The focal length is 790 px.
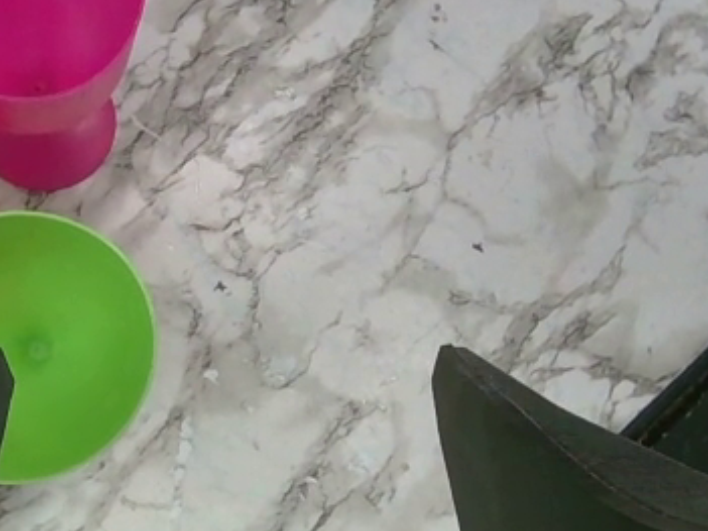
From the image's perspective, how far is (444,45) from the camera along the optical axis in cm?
48.0

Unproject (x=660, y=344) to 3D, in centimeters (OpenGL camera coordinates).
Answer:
(18.4, -4.8, -50.4)

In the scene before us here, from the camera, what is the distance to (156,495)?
39.5 cm

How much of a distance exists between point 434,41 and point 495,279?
0.14 meters

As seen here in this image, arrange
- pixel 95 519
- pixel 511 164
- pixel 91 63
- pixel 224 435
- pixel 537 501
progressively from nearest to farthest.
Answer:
pixel 537 501 → pixel 91 63 → pixel 95 519 → pixel 224 435 → pixel 511 164

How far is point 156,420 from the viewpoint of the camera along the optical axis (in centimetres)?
39.9

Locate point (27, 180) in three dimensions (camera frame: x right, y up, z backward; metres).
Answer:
(-0.167, 0.043, -0.386)

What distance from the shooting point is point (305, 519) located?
41.9 cm

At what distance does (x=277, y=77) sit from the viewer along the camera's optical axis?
0.44 m

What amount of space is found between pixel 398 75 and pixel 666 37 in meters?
0.19

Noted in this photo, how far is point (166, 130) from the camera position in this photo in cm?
41.8

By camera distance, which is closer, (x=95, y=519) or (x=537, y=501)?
(x=537, y=501)

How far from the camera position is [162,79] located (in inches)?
16.56

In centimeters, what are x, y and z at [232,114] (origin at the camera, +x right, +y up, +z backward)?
(-6.7, 8.3, -43.2)

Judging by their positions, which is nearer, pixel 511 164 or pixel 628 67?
pixel 511 164

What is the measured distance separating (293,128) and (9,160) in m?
0.15

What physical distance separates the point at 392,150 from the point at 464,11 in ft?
0.33

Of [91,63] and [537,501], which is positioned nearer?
[537,501]

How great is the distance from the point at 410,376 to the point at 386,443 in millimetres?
39

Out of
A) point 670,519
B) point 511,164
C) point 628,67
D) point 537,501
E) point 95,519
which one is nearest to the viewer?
point 670,519

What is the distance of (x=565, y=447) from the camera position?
98 millimetres

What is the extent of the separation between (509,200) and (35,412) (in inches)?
11.46

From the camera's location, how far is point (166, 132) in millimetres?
418
